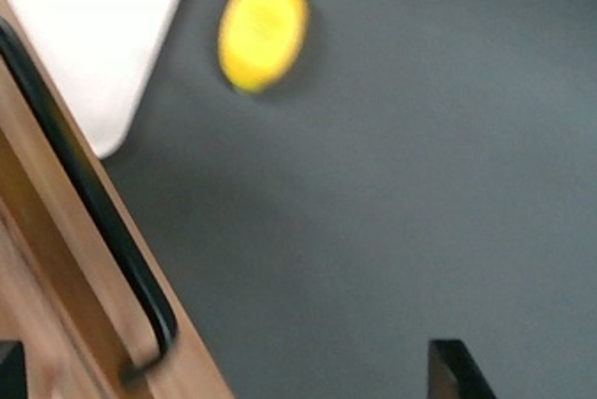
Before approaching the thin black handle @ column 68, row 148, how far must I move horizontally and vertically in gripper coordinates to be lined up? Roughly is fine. It's 5 cm to the left and 4 cm up in the gripper's frame.
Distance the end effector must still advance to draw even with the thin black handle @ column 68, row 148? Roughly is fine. 5 cm from the fingertips.
